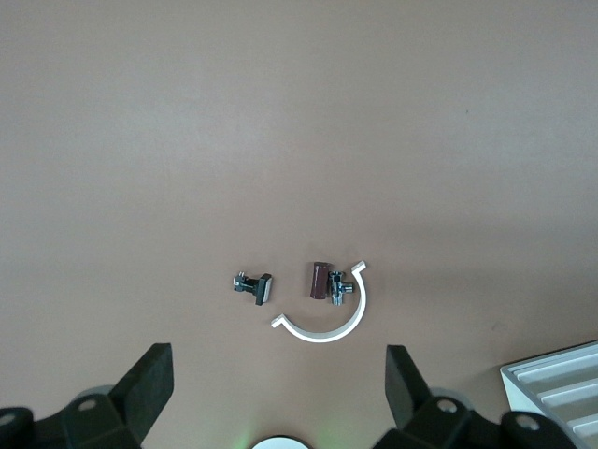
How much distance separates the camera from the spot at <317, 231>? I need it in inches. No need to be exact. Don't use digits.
twenty-five inches
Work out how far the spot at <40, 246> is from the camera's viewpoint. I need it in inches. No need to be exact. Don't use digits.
twenty-six inches
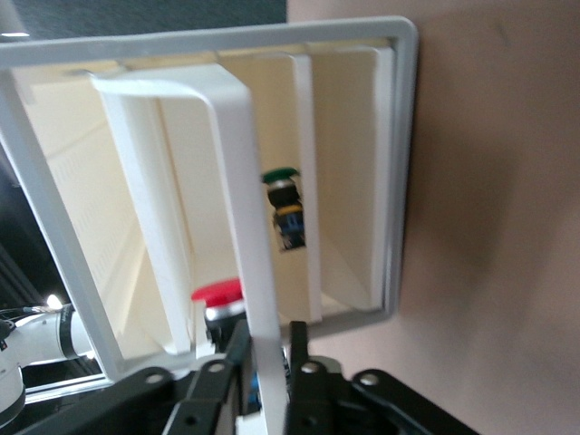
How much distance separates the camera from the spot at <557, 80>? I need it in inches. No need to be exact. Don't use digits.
six inches
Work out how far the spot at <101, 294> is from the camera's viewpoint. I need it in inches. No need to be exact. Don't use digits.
twelve inches
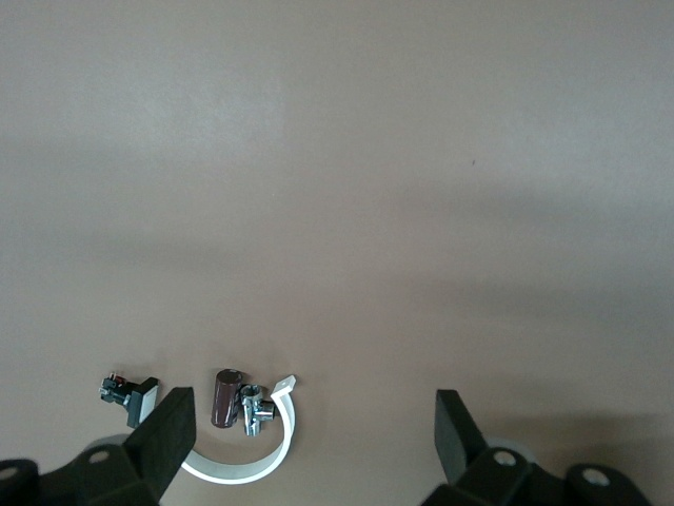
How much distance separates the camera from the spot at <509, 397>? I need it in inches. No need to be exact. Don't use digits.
eighteen inches
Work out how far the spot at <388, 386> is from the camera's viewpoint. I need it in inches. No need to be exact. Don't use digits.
nineteen inches
